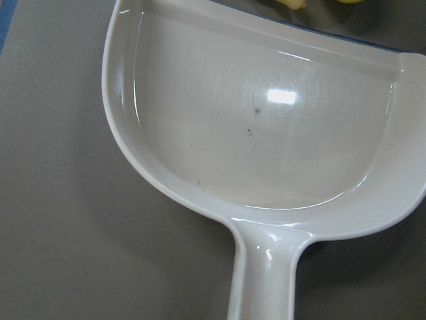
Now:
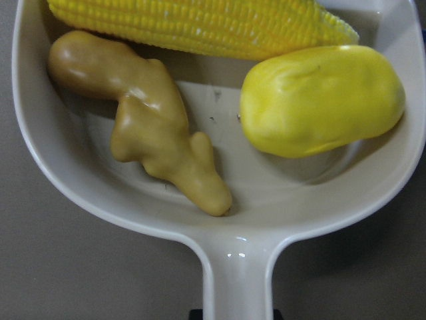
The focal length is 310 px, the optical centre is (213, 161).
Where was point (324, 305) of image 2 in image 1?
[373, 295]
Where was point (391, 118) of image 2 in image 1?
out of view
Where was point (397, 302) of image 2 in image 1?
out of view
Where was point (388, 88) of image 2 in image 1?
out of view
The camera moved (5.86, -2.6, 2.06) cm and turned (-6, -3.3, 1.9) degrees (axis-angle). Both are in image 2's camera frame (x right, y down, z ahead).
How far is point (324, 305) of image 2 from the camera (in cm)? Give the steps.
In image 1: (373, 295)
Lens distortion: small
With the camera's turn undone = (373, 295) rotated by (6, 3.3, -1.9) degrees = (393, 256)
Disparity in x = 393 − 324 = 69 px
Pixels from centre = 393 − 213 = 180 px
Depth = (focal length × move right − pixels from centre × move ahead) ÷ disparity = (310 × 5.86 − 180 × 2.06) ÷ 69 = (1816.6 − 370.8) ÷ 69 = 1445.8 ÷ 69 = 21.0 cm
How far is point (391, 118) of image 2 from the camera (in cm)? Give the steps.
In image 1: out of view, so can't triangulate
Depth by eye ≈ 16.4 cm
